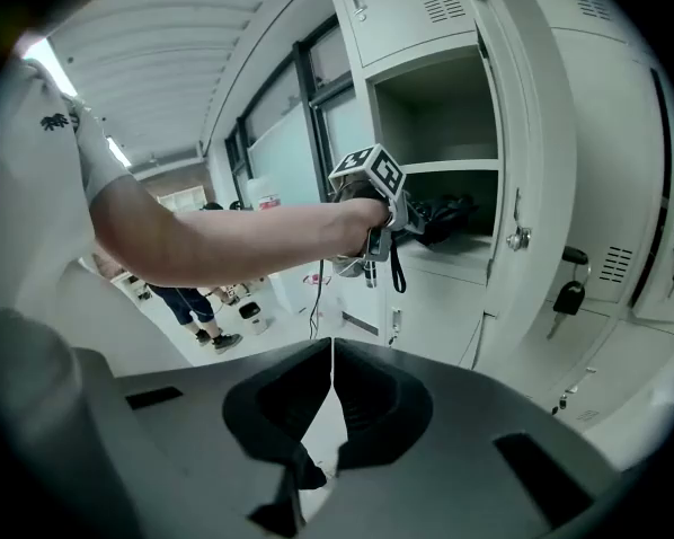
Operator: Camera distance of the spot at (443, 213)? I need it in mm. Leave out the unit.
Robot: 311
Operator: Need to know if point (432, 354) is further from the camera than point (228, 118). (Y/N)
Robot: N
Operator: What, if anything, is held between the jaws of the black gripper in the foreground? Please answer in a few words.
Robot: Nothing; the jaws are empty.
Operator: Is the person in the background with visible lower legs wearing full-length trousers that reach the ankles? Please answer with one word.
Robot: No
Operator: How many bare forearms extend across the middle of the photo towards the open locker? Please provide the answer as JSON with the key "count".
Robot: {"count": 1}
Operator: Is point (236, 177) nearer the camera than point (268, 308), or is it the reverse?
Robot: point (268, 308)
Operator: What is the depth value of point (311, 288)? I need it in mm. Leave out the unit.
Robot: 1343
